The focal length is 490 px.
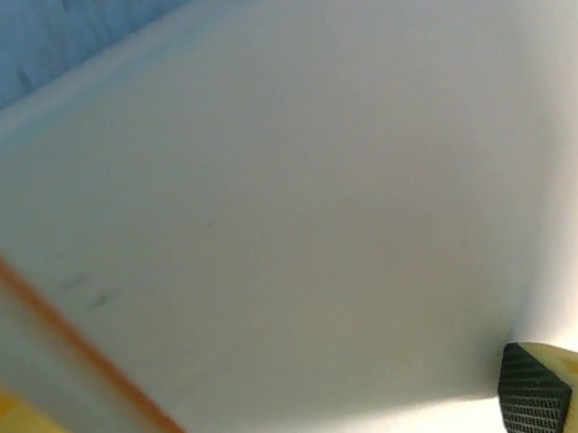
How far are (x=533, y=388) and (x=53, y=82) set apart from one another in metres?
0.094

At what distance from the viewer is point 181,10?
0.261 ft

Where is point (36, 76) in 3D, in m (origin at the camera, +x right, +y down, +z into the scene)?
(-0.042, -0.023, 0.081)

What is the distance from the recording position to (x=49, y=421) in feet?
0.220

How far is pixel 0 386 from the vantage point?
0.073 meters

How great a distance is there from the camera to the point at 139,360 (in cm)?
7.1

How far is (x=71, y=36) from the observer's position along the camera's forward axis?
8.1cm

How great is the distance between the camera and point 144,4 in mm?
83

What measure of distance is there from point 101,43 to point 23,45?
12 millimetres

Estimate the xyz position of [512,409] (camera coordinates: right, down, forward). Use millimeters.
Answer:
(41, 35, 88)

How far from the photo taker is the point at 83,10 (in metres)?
0.080

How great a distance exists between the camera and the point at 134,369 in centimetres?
7.1

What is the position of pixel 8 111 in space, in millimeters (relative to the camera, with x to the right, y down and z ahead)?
(-44, -16, 77)

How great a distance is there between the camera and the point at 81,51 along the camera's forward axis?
82 millimetres
